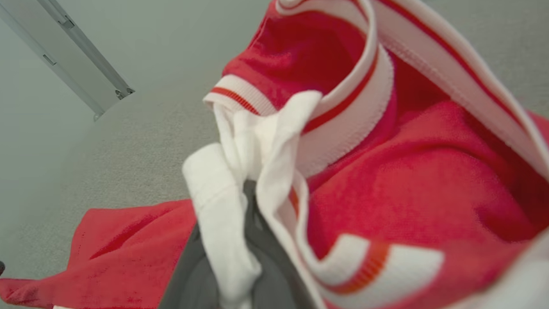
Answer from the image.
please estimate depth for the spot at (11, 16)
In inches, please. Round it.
about 28in
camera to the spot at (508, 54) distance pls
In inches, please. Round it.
about 8in
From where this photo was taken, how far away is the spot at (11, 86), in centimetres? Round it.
about 72cm
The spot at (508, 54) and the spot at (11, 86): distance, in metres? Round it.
about 0.98m
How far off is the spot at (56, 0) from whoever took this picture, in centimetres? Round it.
about 76cm
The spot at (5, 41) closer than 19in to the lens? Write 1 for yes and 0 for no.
0
